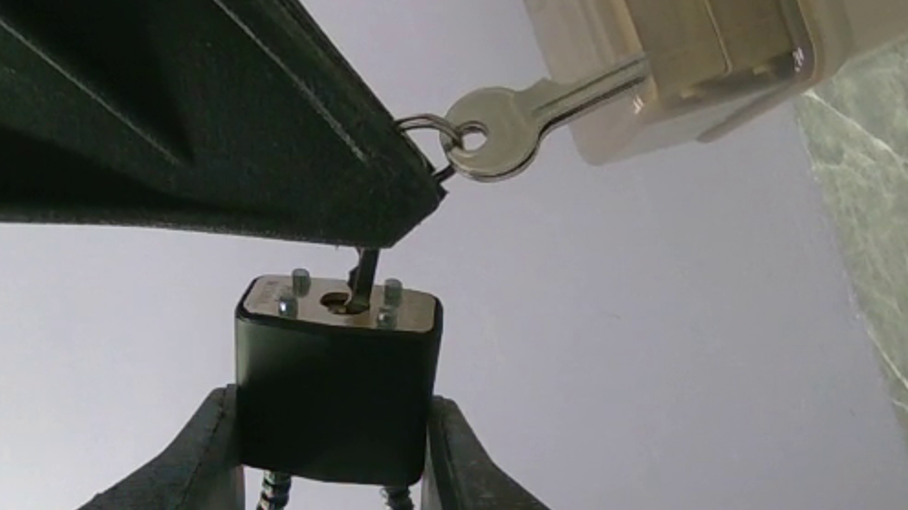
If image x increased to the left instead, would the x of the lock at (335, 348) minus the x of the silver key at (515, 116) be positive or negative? positive
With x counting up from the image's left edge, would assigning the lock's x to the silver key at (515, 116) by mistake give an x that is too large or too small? too small
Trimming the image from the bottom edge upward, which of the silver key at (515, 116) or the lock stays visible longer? the silver key
